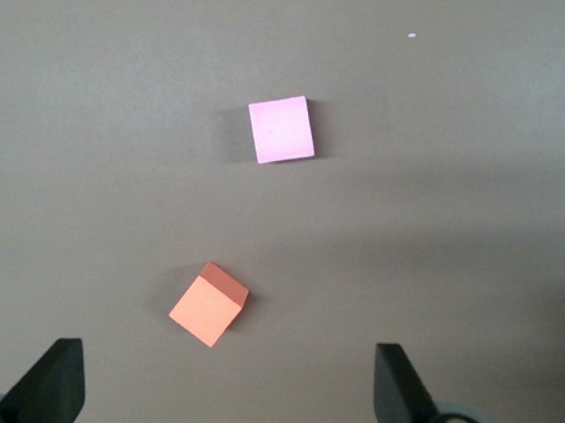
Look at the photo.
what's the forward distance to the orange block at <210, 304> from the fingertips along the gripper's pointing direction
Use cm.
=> 37.0 cm
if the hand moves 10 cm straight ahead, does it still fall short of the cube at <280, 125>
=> Yes
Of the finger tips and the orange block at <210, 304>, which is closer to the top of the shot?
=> The orange block at <210, 304>
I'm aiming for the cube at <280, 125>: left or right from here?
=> Right
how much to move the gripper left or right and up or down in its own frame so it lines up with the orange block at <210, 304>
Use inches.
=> 1.8 in left; 4.1 in down
